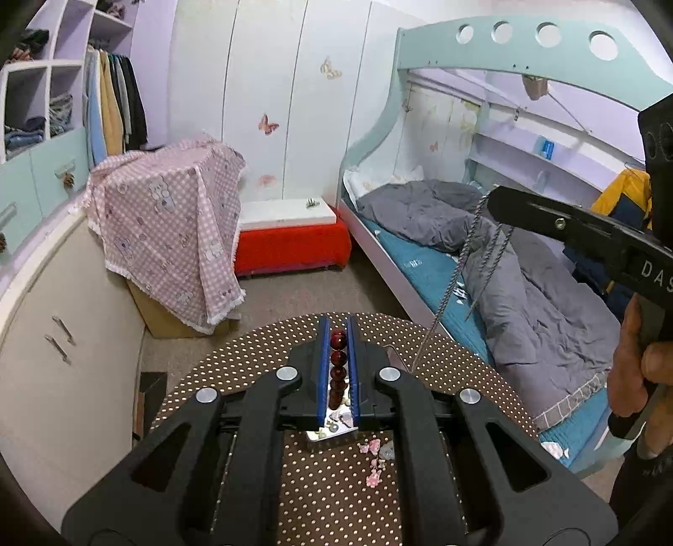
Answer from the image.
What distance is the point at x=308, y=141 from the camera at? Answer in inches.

58.8 inches

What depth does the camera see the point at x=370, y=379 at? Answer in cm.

7.9 centimetres

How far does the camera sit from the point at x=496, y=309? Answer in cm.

73.7 centimetres

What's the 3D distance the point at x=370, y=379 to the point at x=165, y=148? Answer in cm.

138.7 centimetres

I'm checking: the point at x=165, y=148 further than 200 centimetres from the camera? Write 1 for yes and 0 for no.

0

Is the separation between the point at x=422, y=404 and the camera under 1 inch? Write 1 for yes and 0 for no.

0

